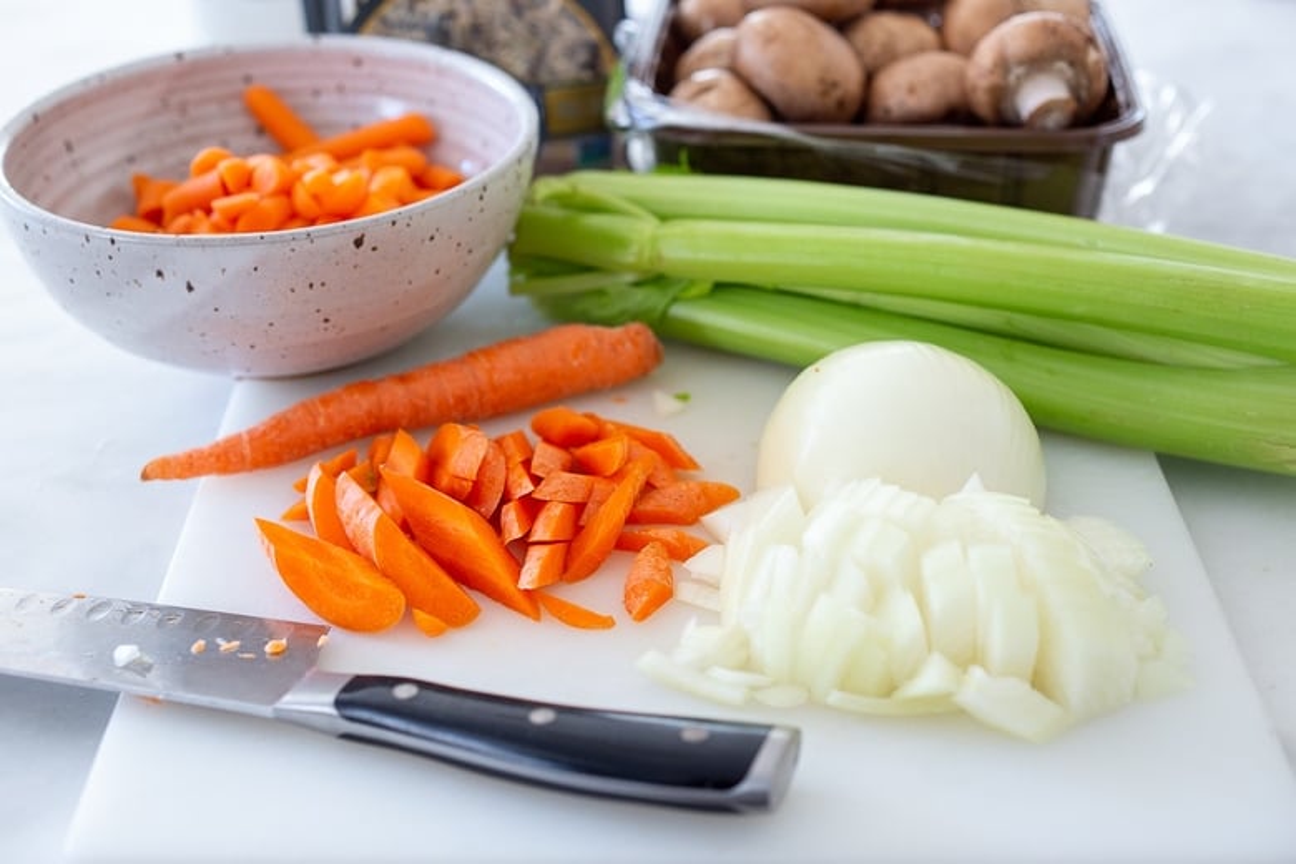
What's the grasp width for the brown mushroom at (1037, 72)?
5.0 centimetres
Please, the length of the whole carrot at (429, 397)?
17.2 centimetres
I want to know how far the whole carrot at (429, 397) is from the camera.
65.7 centimetres
